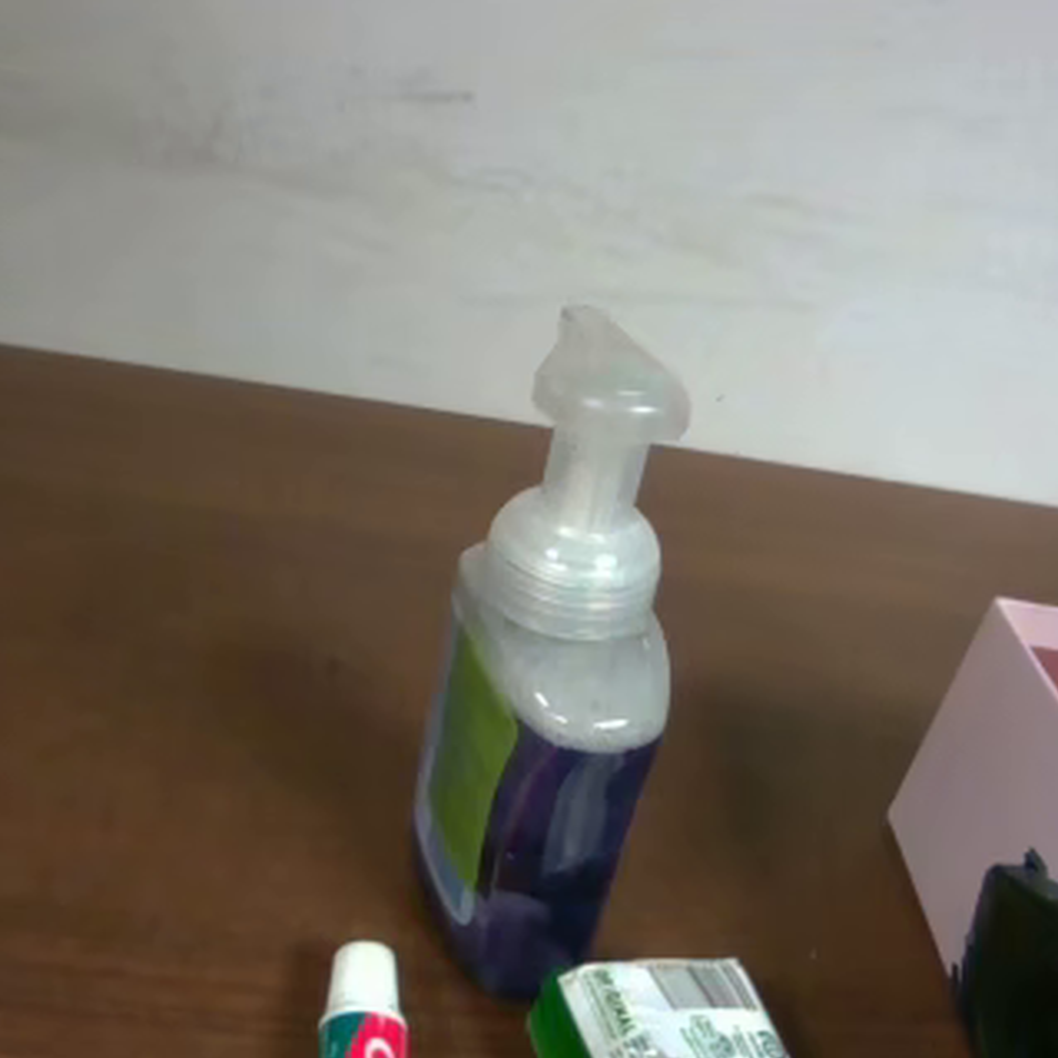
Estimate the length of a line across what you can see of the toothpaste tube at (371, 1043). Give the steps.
Actual size ≈ 2.0 cm
Endpoints: (320, 1043), (406, 1043)
Size in pixels = 406 − 320 = 86 px
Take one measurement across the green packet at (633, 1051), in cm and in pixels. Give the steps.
Actual size ≈ 5.7 cm
Endpoints: (538, 1051), (784, 1051)
Size in pixels = 784 − 538 = 246 px
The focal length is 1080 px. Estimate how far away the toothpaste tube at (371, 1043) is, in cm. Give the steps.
Depth = focal length × actual size / size in pixels = 1080 × 2.0 / 86 = 25.1 cm
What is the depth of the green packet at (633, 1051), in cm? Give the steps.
Depth = focal length × actual size / size in pixels = 1080 × 5.7 / 246 = 25.0 cm
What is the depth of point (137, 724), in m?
0.36
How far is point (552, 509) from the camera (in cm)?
24.8
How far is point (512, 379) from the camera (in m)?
0.62
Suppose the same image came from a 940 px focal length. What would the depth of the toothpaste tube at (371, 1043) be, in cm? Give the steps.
Depth = focal length × actual size / size in pixels = 940 × 2.0 / 86 = 21.9 cm
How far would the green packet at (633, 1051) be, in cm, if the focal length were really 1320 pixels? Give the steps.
Depth = focal length × actual size / size in pixels = 1320 × 5.7 / 246 = 30.6 cm
